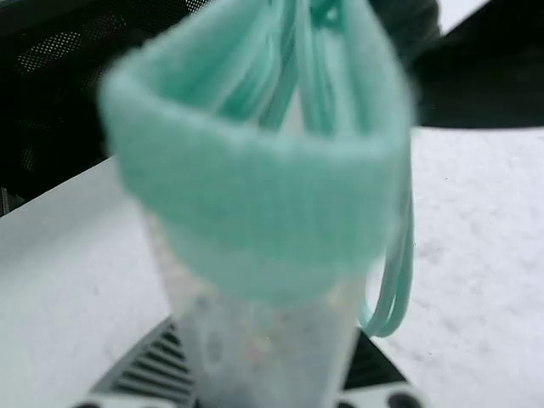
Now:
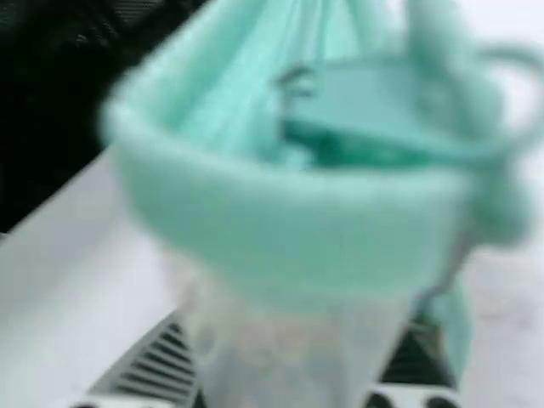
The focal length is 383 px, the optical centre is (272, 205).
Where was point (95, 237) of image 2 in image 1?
[124, 205]
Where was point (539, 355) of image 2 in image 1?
[442, 292]
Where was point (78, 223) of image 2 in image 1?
[112, 196]
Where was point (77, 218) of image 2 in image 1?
[112, 192]
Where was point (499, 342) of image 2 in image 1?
[414, 283]
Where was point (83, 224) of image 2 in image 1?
[116, 196]
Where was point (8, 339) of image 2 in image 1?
[36, 269]
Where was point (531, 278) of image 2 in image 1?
[443, 246]
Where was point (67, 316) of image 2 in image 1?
[91, 256]
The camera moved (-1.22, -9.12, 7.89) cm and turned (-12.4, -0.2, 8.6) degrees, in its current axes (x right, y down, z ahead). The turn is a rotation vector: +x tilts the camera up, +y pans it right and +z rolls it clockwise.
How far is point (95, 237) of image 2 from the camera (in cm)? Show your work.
Match in image 1: (124, 205)
Lens distortion: small
Without the rotation = (124, 205) rotated by (12.4, 0.2, -8.6) degrees = (118, 144)
Parallax in y = 144 - 237 = -93 px
Pixels from centre = 144 - 205 = -61 px
Depth = (focal length * move down - pixels from centre * move ahead) / parallax = (383 * (-9.12) - (-61) * 7.89) / (-93) = (-3492.96 - (-481.29)) / (-93) = -3011.67 / (-93) = 32.4 cm
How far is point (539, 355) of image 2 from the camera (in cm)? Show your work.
Match in image 1: (442, 292)
Lens distortion: small
Without the rotation = (442, 292) rotated by (12.4, 0.2, -8.6) degrees = (445, 182)
Parallax in y = 182 - 355 = -173 px
Pixels from centre = 182 - 205 = -23 px
Depth = (focal length * move down - pixels from centre * move ahead) / parallax = (383 * (-9.12) - (-23) * 7.89) / (-173) = (-3492.96 - (-181.47)) / (-173) = -3311.49 / (-173) = 19.1 cm
